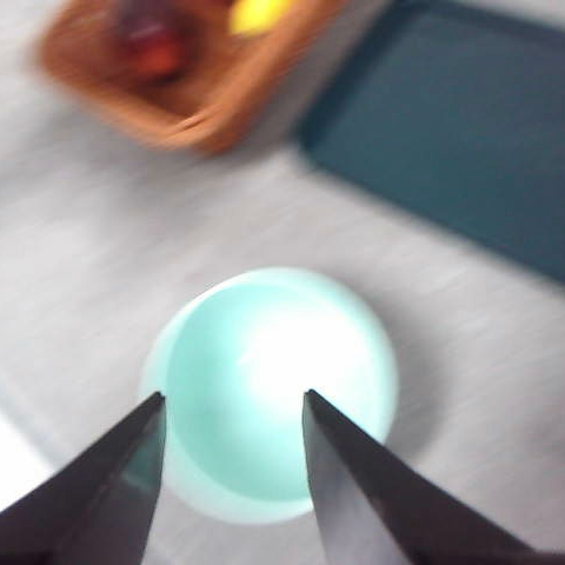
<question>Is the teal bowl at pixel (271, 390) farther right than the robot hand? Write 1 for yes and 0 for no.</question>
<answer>1</answer>
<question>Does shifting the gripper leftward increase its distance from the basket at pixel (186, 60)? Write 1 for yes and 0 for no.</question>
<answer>0</answer>
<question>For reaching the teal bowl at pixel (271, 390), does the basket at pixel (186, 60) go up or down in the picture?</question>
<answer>down</answer>
